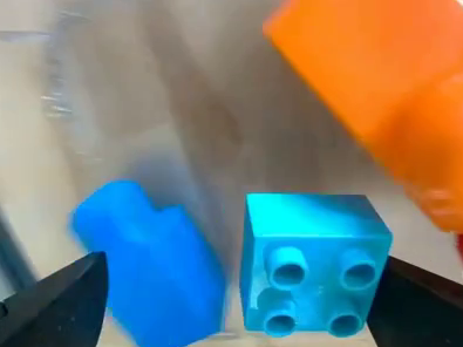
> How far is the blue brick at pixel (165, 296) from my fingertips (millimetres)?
I estimate 31 millimetres.
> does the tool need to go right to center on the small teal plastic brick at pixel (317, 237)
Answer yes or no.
Yes.
